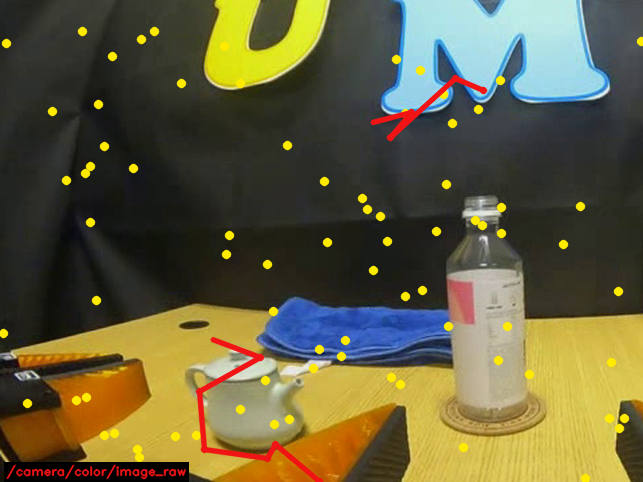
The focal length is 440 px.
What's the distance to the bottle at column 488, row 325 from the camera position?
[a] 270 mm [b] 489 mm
a
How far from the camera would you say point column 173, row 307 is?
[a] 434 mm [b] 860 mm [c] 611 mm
b
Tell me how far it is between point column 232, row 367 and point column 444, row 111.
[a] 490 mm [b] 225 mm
a
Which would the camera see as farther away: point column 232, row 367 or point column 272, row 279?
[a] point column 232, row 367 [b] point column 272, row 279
b
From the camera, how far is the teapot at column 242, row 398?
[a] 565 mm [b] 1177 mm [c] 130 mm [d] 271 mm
d
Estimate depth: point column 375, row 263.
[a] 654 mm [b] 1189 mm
a
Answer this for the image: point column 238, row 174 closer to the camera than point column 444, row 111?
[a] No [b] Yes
a
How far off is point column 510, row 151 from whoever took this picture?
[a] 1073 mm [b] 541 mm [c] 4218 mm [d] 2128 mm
b
